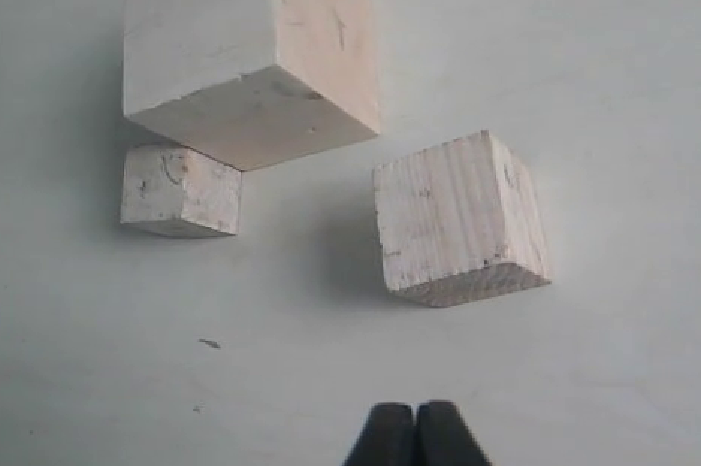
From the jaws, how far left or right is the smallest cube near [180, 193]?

I'd say 10.4 cm left.

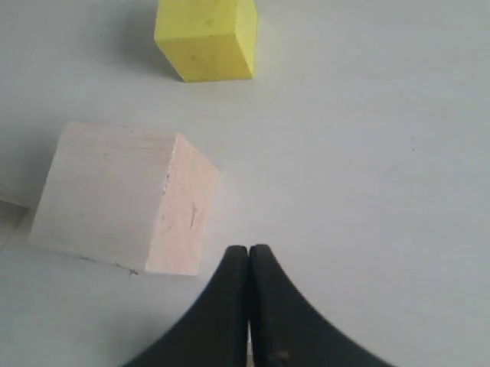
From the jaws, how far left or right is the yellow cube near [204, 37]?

I'd say 2.7 cm left.

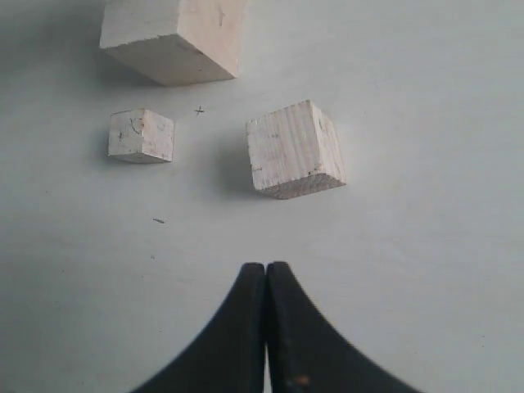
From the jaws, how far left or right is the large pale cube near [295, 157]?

I'd say 2.3 cm right.

